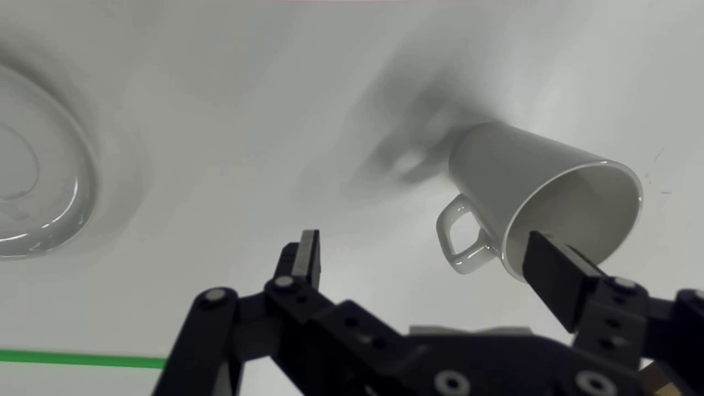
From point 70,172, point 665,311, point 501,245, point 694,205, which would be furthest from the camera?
point 694,205

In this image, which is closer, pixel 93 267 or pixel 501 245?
pixel 501 245

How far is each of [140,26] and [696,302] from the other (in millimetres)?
288

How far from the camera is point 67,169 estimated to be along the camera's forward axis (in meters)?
0.261

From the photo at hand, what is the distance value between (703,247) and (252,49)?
1.674 ft

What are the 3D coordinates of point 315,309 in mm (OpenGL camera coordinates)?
(-8, -30, -101)

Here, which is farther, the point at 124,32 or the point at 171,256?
the point at 171,256

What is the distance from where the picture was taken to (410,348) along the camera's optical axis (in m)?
0.081

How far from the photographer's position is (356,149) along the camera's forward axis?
0.292 metres

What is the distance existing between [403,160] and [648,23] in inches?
8.13

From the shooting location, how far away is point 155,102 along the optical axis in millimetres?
251

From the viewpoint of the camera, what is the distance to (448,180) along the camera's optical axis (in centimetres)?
32.0

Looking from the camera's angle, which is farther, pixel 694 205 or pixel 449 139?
pixel 694 205

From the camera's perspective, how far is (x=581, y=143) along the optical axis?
1.062ft

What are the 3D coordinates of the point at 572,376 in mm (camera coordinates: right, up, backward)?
(43, -34, -71)

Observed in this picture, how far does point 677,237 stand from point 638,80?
0.206 metres

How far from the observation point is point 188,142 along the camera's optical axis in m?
0.267

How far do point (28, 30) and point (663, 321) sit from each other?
328 mm

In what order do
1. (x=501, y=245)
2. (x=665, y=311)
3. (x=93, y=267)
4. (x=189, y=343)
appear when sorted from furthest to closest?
(x=93, y=267) > (x=501, y=245) > (x=665, y=311) > (x=189, y=343)

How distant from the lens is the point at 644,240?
1.298 feet

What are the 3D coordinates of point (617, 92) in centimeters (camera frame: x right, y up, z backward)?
(22.0, 8.5, -30.5)

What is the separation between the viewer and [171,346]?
0.358m

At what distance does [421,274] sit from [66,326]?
12.62 inches
